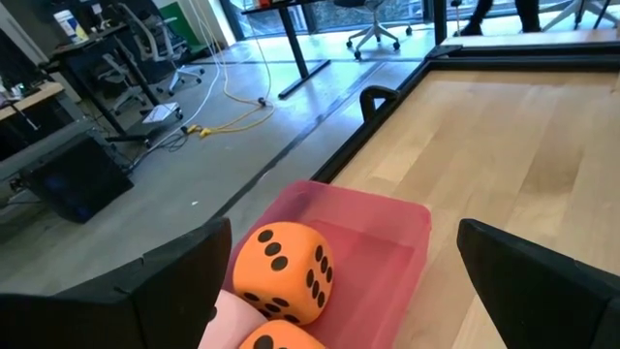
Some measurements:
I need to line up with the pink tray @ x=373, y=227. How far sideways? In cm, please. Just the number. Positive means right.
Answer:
+6.1
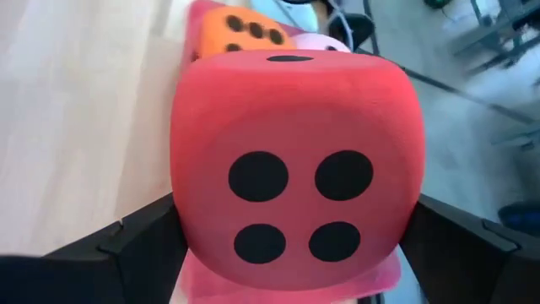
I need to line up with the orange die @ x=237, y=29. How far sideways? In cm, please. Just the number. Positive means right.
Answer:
-3.5
